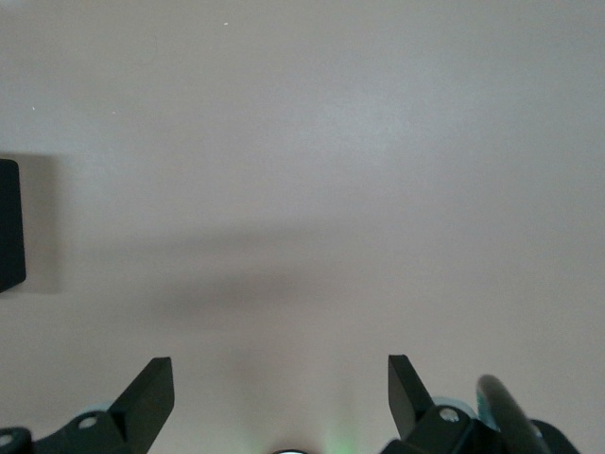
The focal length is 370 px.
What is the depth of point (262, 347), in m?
0.687
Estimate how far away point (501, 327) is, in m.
0.659
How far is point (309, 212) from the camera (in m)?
0.639
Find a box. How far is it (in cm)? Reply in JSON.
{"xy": [8, 222], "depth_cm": 61.9}
